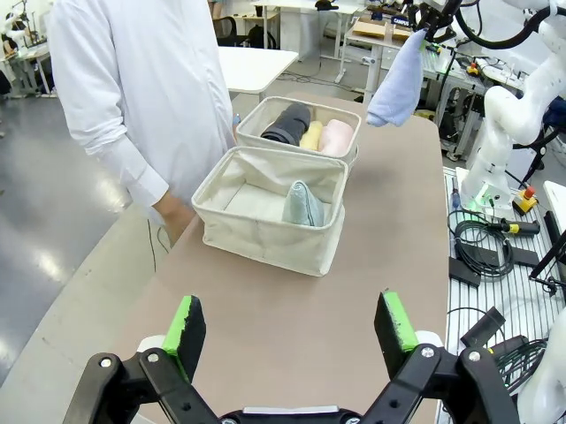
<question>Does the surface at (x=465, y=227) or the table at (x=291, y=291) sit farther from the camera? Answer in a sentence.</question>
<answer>In terms of distance to the camera, between the surface at (x=465, y=227) and the table at (x=291, y=291) the larger belongs to the surface at (x=465, y=227).</answer>
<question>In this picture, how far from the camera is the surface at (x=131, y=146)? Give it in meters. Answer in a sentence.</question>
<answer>The surface at (x=131, y=146) sits 0.646 meters from the camera.</answer>
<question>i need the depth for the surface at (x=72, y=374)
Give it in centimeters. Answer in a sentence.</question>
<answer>The surface at (x=72, y=374) has a depth from the camera of 118.9 centimeters.</answer>
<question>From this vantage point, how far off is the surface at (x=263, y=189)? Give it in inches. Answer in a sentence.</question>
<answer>In this image, the depth of the surface at (x=263, y=189) is roughly 31.3 inches.</answer>
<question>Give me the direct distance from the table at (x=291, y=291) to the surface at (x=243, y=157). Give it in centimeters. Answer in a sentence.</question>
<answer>Taking depth into account, the table at (x=291, y=291) and the surface at (x=243, y=157) are 33.1 centimeters apart.</answer>
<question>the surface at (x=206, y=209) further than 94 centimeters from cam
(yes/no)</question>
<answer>No</answer>
